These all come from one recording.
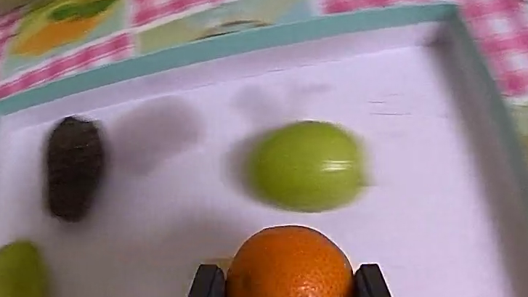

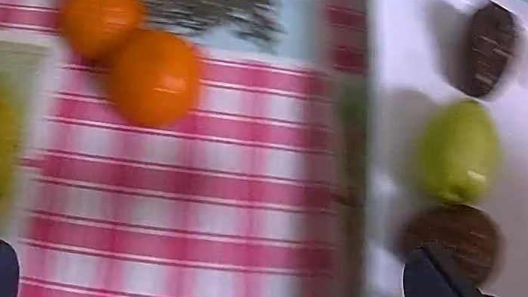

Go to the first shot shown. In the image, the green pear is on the left.
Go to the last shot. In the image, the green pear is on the right.
